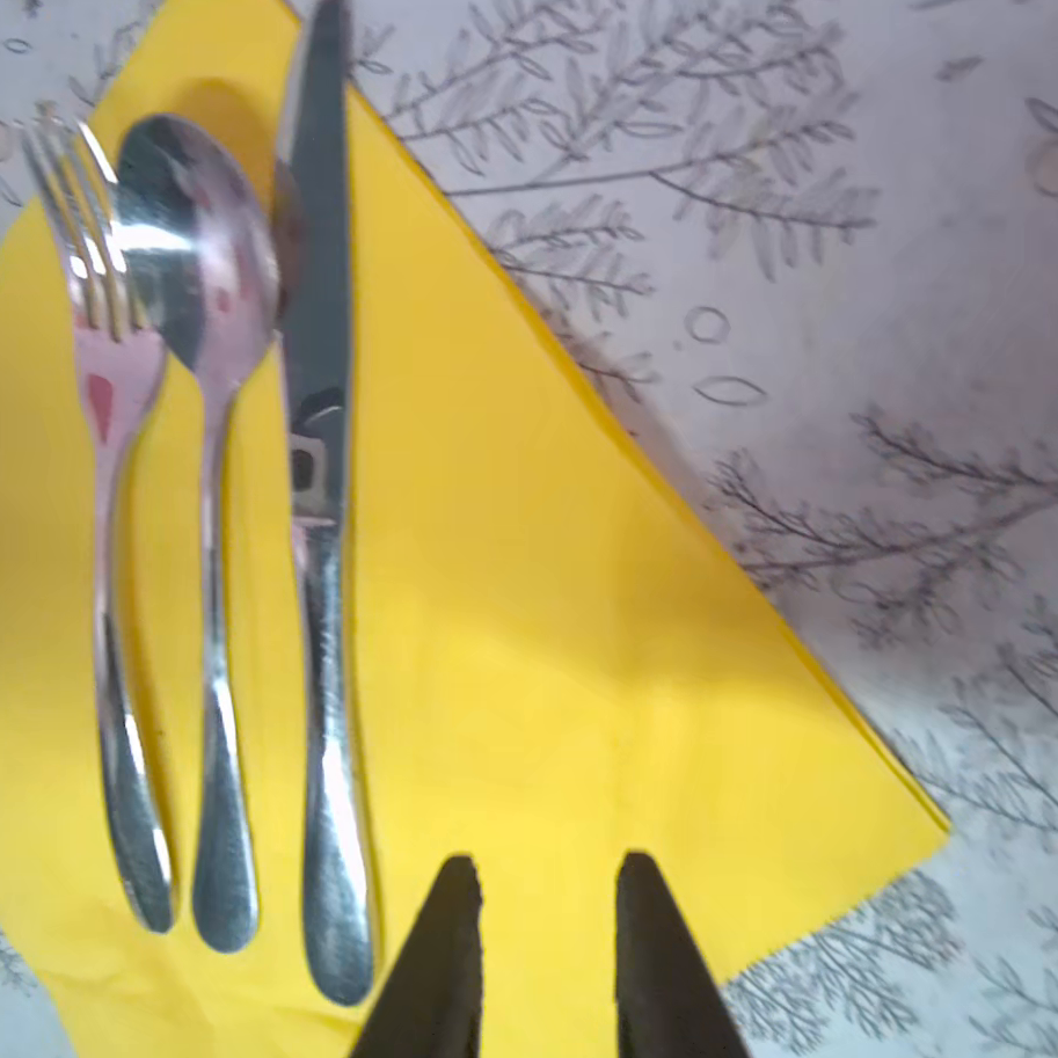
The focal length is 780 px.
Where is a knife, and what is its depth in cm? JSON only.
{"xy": [318, 195], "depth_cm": 14.7}
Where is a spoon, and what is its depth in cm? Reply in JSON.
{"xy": [194, 224], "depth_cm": 13.8}
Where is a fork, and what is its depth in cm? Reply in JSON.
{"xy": [116, 340], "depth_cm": 16.3}
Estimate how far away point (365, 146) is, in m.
0.14
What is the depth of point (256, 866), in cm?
17.1
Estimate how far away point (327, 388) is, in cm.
15.1
